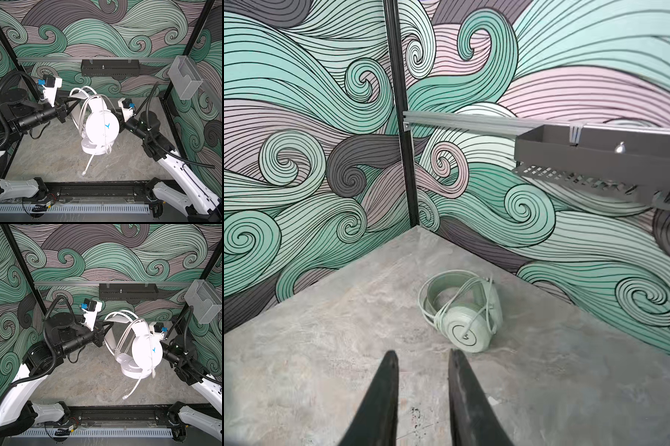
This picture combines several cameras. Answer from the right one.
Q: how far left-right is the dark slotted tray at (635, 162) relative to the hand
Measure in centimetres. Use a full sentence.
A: Measured left/right from the fingertips, the dark slotted tray at (635, 162) sits 27.8 cm right.
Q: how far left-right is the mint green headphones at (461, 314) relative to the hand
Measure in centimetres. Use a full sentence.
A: Measured left/right from the fingertips, the mint green headphones at (461, 314) sits 8.2 cm right.
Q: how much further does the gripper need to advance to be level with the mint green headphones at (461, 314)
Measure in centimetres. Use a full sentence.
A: Looking down the gripper's axis, the fingertips are behind the mint green headphones at (461, 314) by 30.6 cm.
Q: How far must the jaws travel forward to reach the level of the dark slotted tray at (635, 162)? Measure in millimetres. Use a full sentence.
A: Measured along the approach axis, the fingertips are short of the dark slotted tray at (635, 162) by 257 mm.
